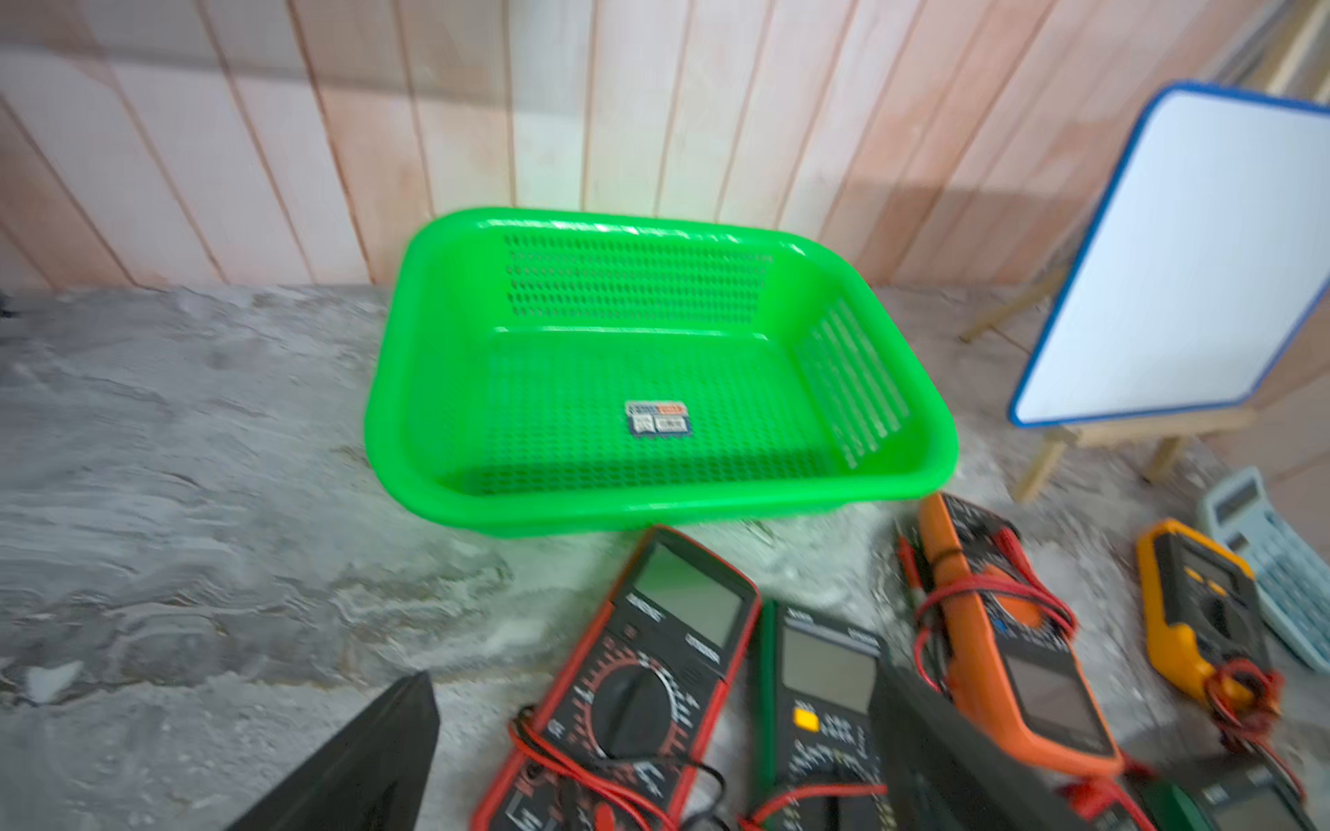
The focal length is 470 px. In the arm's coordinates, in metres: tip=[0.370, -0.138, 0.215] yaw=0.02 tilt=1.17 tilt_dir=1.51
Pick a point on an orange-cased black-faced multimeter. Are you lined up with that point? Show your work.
Orange-cased black-faced multimeter: at (644, 682)
Where the gripper would land if it went straight down: (588, 782)
Error right in the image ≈ 0.025 m
Error up in the image ≈ 0.039 m
Image right, in the arm's axes = (cos(yaw), sin(yaw)) = (cos(0.02), sin(0.02)) = (1.000, 0.020)
Image up, in the arm's axes = (-sin(yaw), cos(yaw)) = (-0.020, 1.000)
Move = error right × image right + error up × image up = 0.025 × (1.000, 0.020) + 0.039 × (-0.020, 1.000) = (0.024, 0.040) m
Target = tip + move = (0.370, -0.138) + (0.024, 0.040) = (0.394, -0.098) m
Length of the move = √(0.024² + 0.040²) = 0.047 m
Lined up (within 0.02 m)? 0.047 ≥ 0.02, so no
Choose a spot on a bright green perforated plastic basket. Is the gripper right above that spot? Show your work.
Bright green perforated plastic basket: at (556, 316)
Where the gripper would land if it went straight down: (588, 782)
Error right in the image ≈ -0.058 m
Error up in the image ≈ 0.326 m
Image right, in the arm's axes = (cos(yaw), sin(yaw)) = (cos(0.02), sin(0.02)) = (1.000, 0.020)
Image up, in the arm's axes = (-sin(yaw), cos(yaw)) = (-0.020, 1.000)
Move = error right × image right + error up × image up = -0.058 × (1.000, 0.020) + 0.326 × (-0.020, 1.000) = (-0.065, 0.325) m
Target = tip + move = (0.370, -0.138) + (-0.065, 0.325) = (0.305, 0.187) m
Length of the move = √((-0.065)² + 0.325²) = 0.331 m
Lined up (within 0.02 m)? 0.331 ≥ 0.02, so no
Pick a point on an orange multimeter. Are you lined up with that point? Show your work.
Orange multimeter: at (1018, 687)
Where the gripper would land if it went straight down: (588, 782)
Error right in the image ≈ 0.243 m
Error up in the image ≈ 0.040 m
Image right, in the arm's axes = (cos(yaw), sin(yaw)) = (cos(0.02), sin(0.02)) = (1.000, 0.020)
Image up, in the arm's axes = (-sin(yaw), cos(yaw)) = (-0.020, 1.000)
Move = error right × image right + error up × image up = 0.243 × (1.000, 0.020) + 0.040 × (-0.020, 1.000) = (0.242, 0.045) m
Target = tip + move = (0.370, -0.138) + (0.242, 0.045) = (0.612, -0.093) m
Length of the move = √(0.242² + 0.045²) = 0.246 m
Lined up (within 0.02 m)? 0.246 ≥ 0.02, so no
